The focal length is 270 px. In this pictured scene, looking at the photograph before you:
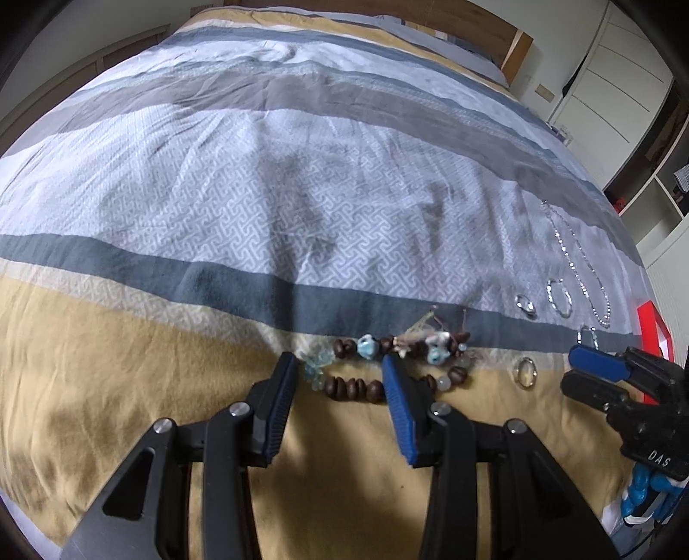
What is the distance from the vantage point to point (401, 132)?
0.231 metres

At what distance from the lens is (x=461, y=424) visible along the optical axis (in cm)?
6.8

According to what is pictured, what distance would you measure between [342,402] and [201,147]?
195 mm

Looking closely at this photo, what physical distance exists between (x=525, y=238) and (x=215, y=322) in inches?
10.06

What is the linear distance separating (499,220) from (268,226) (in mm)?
195

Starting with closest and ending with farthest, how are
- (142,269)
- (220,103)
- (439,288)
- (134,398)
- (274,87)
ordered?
(134,398) → (142,269) → (439,288) → (220,103) → (274,87)

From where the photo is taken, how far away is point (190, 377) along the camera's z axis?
0.092 m

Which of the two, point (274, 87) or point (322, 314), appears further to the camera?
point (274, 87)

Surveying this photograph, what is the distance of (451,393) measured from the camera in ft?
0.383

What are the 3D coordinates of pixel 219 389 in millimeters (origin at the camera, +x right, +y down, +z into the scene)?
(-49, 40, 94)

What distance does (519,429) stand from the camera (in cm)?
6.2

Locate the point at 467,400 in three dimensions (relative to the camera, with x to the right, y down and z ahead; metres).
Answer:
(0.064, 0.056, 0.115)

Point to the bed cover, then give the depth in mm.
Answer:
(302,181), 158 mm

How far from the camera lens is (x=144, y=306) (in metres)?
0.098

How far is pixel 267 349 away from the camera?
0.108 metres

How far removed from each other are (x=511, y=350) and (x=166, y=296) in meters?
0.194

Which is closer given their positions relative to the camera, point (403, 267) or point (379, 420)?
point (379, 420)

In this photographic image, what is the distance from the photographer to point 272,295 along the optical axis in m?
0.119
